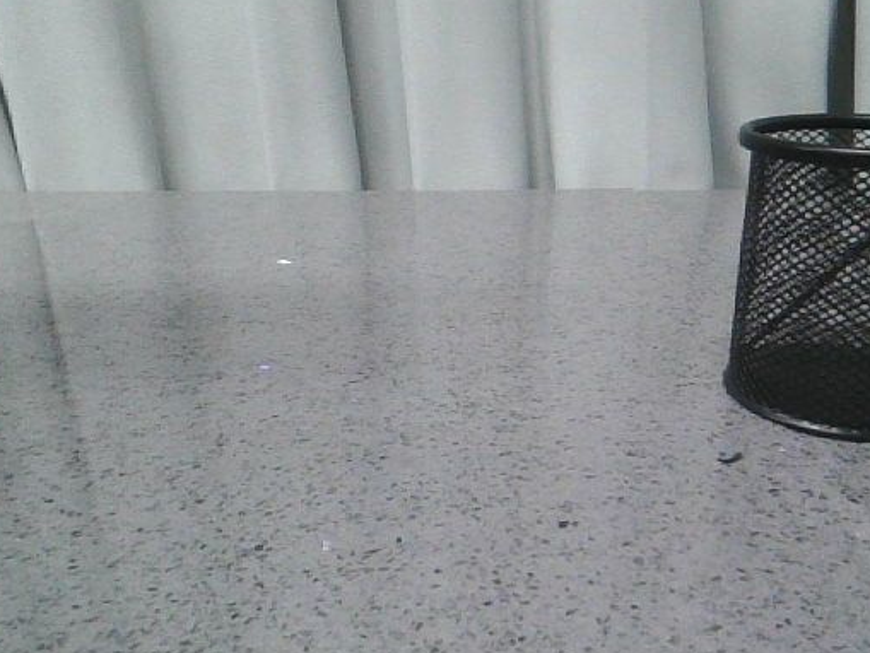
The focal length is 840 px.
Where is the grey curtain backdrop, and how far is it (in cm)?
(82, 84), 63.7 cm
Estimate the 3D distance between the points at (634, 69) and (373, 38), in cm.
21.2
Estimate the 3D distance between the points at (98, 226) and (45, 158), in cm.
6.2
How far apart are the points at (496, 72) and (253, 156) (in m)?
0.218
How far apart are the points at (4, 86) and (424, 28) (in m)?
0.329
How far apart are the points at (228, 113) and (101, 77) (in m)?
0.095
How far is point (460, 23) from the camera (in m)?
0.625
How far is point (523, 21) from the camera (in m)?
0.683
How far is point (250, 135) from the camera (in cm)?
69.7
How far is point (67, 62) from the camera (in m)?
0.633
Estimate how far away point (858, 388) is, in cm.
28.0
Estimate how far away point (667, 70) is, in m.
0.630
